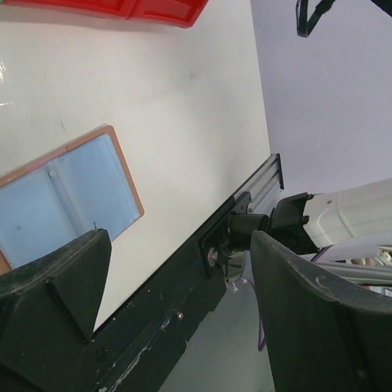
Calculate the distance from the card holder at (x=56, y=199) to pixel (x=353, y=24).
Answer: Taking depth into account, the card holder at (x=56, y=199) and pixel (x=353, y=24) are 61.7 centimetres apart.
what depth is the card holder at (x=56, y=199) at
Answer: The distance between the lens and the card holder at (x=56, y=199) is 26.1 centimetres.
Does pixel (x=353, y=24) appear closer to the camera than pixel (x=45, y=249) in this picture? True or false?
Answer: false
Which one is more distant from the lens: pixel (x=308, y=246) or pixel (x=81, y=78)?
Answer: Of pixel (x=308, y=246) and pixel (x=81, y=78), the one farther from the camera is pixel (x=308, y=246).
